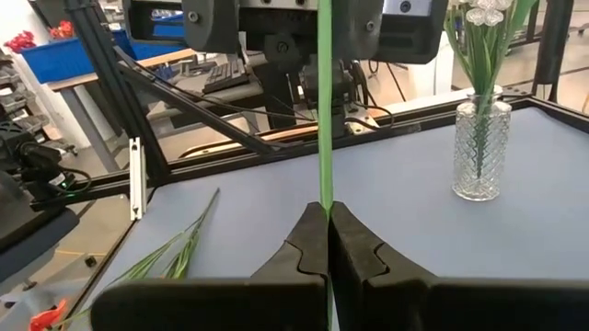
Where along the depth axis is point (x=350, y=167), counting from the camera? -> Maybe 0.51 m.
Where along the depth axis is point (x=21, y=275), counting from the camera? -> Maybe 1.25 m.
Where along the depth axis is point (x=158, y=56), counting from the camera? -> Maybe 1.98 m.
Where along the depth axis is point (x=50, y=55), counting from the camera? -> Maybe 1.82 m.
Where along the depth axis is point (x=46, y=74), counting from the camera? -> Maybe 1.86 m.
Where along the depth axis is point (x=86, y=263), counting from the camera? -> Maybe 1.71 m.
